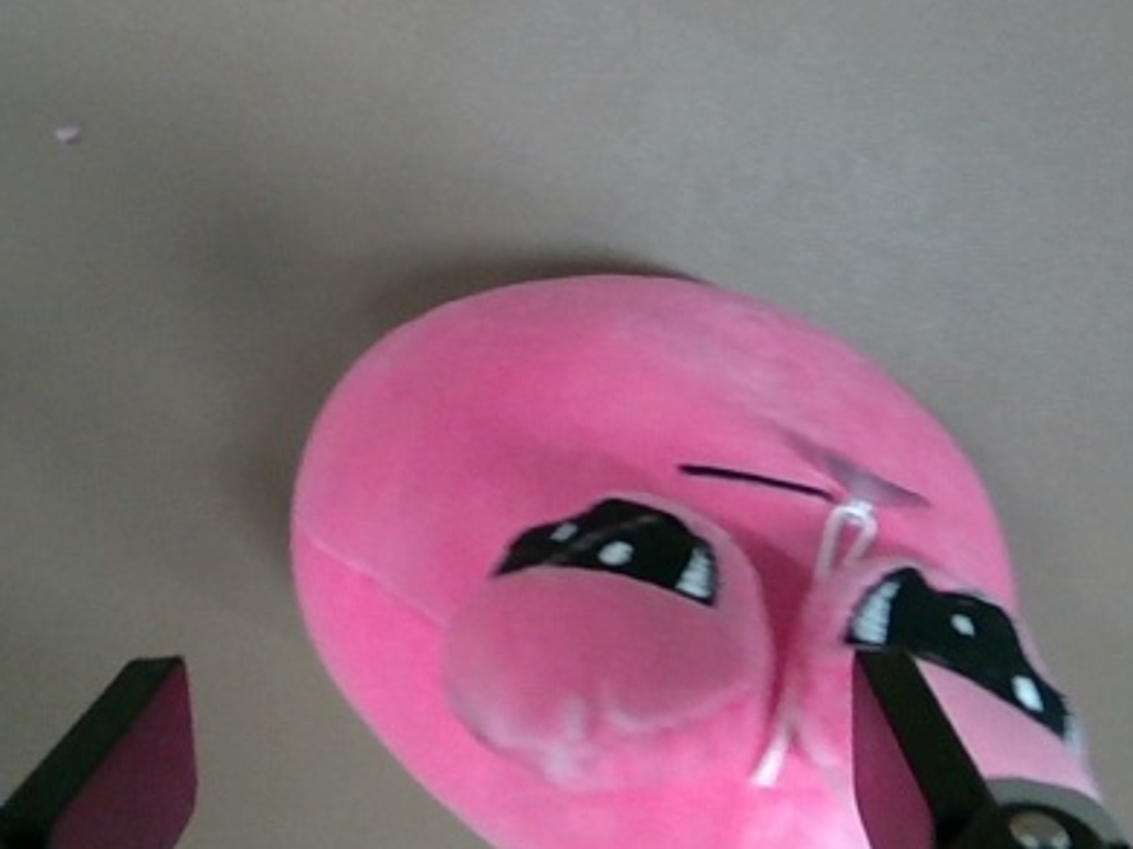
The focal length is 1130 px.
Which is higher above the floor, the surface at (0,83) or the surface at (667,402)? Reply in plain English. It's the surface at (667,402).
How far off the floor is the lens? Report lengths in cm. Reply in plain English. It's 34.5 centimeters up.
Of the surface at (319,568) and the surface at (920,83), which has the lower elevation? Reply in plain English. It's the surface at (920,83).
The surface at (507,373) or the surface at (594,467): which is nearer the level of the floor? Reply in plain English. It's the surface at (507,373).
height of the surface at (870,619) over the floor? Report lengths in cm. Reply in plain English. Its height is 16.1 centimeters.
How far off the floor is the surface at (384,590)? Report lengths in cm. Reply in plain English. Its height is 11.2 centimeters.
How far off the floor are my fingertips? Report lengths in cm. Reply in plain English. I'd estimate 18.9 centimeters.
